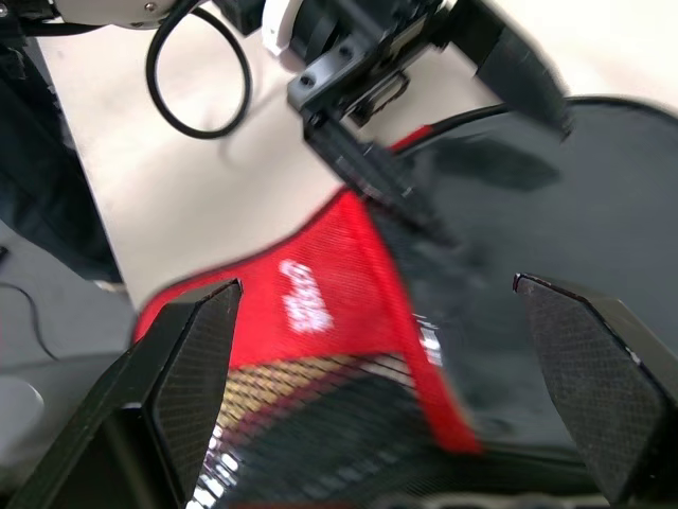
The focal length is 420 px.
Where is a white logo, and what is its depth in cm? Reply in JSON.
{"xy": [304, 304], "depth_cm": 17.4}
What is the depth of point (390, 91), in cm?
19.7
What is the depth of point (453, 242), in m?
0.178
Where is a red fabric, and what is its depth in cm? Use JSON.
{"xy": [323, 294], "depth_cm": 17.3}
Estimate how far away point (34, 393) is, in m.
0.337
